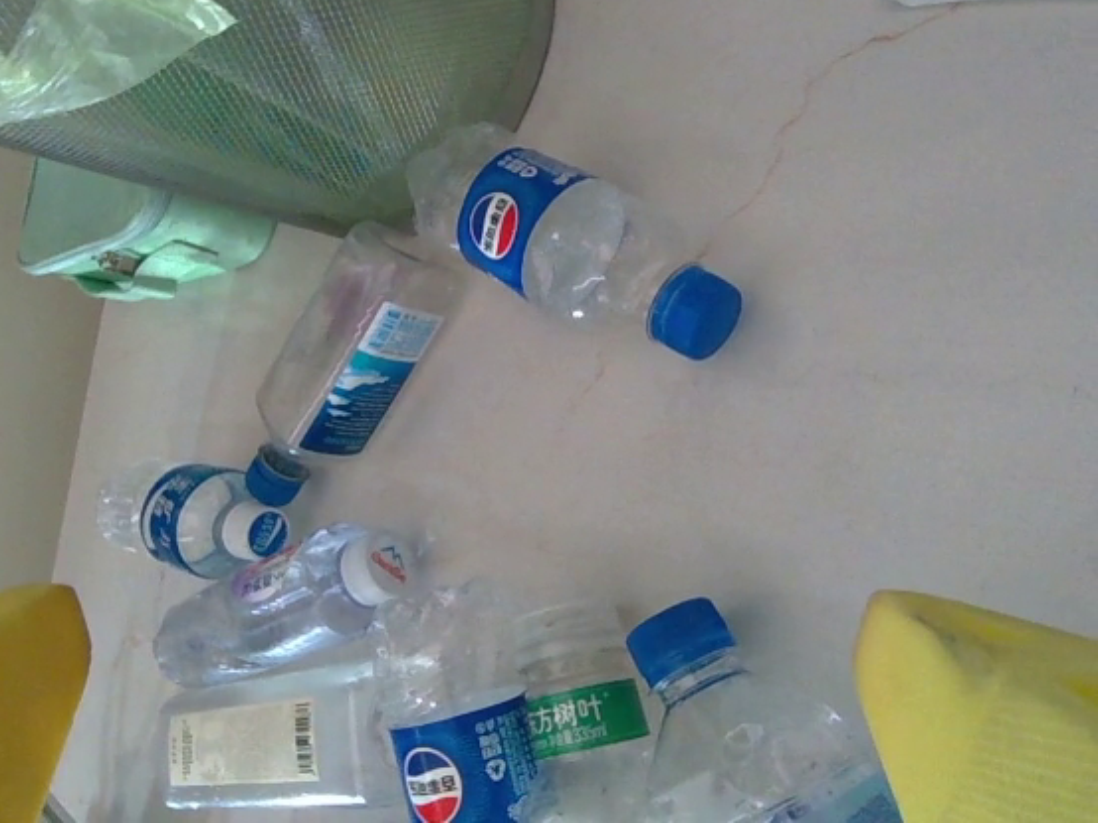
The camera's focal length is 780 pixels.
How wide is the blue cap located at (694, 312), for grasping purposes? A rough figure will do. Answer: about 31 mm
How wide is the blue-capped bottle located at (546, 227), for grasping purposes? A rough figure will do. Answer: about 54 mm
